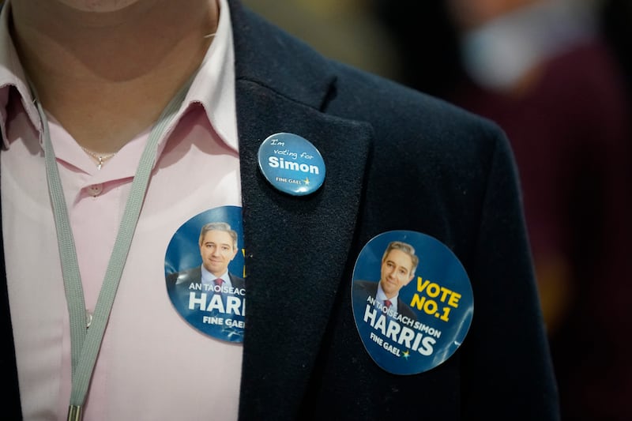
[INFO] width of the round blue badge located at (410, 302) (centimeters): 8.4
